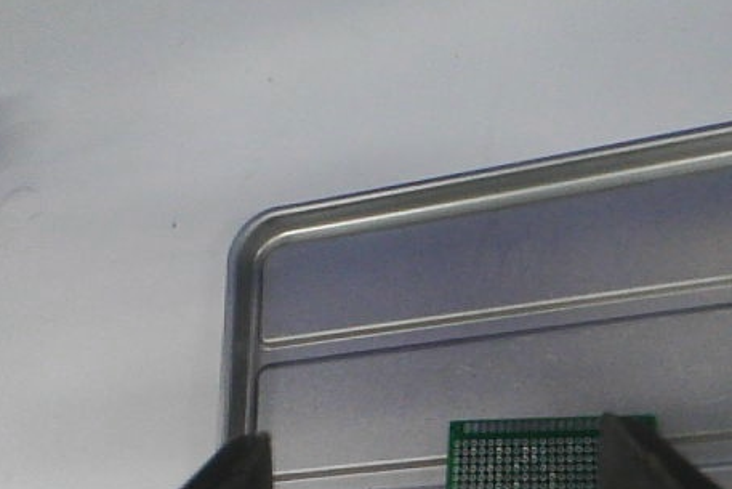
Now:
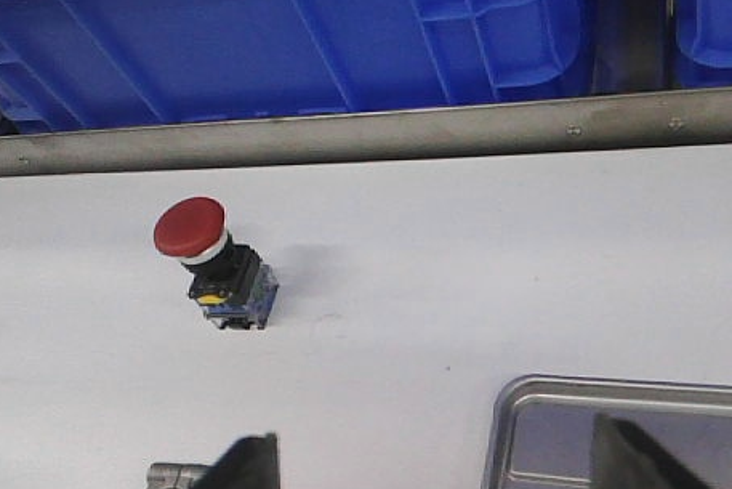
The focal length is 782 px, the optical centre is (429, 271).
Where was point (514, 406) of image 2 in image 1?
[258, 255]
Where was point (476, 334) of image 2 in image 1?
[202, 172]
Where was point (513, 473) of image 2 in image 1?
[266, 342]
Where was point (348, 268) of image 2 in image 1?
[32, 122]
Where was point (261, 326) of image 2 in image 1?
out of view
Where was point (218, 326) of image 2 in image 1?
out of view
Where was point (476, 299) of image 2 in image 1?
[197, 125]
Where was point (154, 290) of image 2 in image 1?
out of view
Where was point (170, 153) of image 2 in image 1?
out of view
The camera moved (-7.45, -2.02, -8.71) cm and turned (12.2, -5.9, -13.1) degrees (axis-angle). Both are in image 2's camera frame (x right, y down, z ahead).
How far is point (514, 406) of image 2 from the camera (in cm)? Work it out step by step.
Match in image 1: (258, 255)
Lens distortion: small
Corrected for the turn = (258, 255) rotated by (-12.2, 5.9, 13.1) degrees = (328, 391)
Parallax in x = 328 - 514 = -186 px
Pixels from centre = 328 - 429 = -101 px
Depth = (focal length * move right - pixels from centre * move ahead) / parallax = (782 * (-7.45) - (-101) * (-8.71)) / (-186) = (-5825.9 - 879.71) / (-186) = -6705.61 / (-186) = 36.1 cm
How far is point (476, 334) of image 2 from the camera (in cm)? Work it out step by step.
Match in image 1: (202, 172)
Lens distortion: small
Corrected for the turn = (202, 172) rotated by (-12.2, 5.9, 13.1) degrees = (297, 300)
Parallax in x = 297 - 476 = -179 px
Pixels from centre = 297 - 429 = -132 px
Depth = (focal length * move right - pixels from centre * move ahead) / parallax = (782 * (-7.45) - (-132) * (-8.71)) / (-179) = (-5825.9 - 1149.72) / (-179) = -6975.62 / (-179) = 39.0 cm
